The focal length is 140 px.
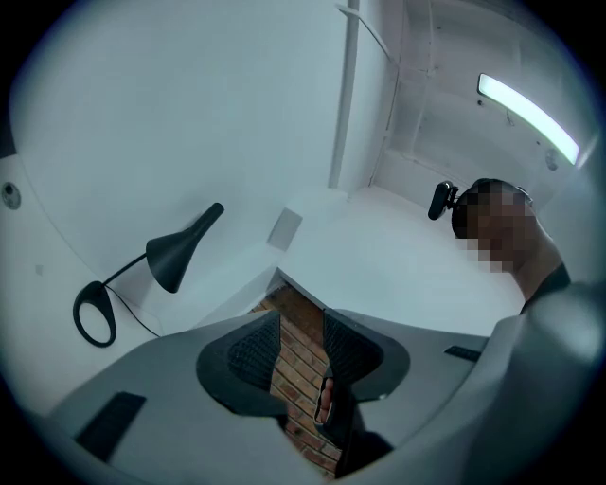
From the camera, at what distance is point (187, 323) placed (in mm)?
438

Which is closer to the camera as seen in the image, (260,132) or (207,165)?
(207,165)

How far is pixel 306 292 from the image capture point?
65.7 centimetres

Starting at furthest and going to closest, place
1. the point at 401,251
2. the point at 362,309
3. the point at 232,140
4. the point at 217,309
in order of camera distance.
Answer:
the point at 401,251 > the point at 362,309 > the point at 217,309 > the point at 232,140

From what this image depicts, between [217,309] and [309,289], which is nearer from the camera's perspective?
[217,309]

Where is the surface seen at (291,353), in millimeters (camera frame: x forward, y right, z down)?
(544, -43, 504)

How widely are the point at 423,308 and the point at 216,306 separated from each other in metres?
0.978

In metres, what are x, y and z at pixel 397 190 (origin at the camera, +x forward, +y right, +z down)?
(1.412, 1.107, -0.586)

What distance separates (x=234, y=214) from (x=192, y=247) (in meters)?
0.272

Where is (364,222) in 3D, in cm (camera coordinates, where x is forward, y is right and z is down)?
(102.8, 48.0, -14.9)

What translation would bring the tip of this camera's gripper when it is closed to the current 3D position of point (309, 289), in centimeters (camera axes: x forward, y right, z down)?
(53.7, 3.1, 17.0)

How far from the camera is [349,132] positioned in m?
0.744

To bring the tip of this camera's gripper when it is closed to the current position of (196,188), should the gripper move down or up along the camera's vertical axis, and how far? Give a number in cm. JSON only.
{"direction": "up", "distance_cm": 22.7}

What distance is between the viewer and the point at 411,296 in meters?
0.607

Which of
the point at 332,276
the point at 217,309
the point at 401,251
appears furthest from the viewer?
the point at 401,251

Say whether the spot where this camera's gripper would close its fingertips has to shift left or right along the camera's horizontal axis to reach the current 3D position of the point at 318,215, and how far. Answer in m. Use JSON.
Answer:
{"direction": "right", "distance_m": 0.092}

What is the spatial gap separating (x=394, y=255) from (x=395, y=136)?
1.424m

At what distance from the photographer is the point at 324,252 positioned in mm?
806

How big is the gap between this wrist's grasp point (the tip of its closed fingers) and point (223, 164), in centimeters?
51.5

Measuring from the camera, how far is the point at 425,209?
1.253 m

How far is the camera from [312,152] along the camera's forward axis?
2.305ft

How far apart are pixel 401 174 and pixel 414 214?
489 mm

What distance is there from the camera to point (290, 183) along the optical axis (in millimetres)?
706

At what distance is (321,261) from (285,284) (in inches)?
9.74

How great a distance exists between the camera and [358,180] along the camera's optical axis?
1.233 metres

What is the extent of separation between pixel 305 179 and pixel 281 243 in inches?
15.38

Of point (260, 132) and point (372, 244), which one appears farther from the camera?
point (372, 244)
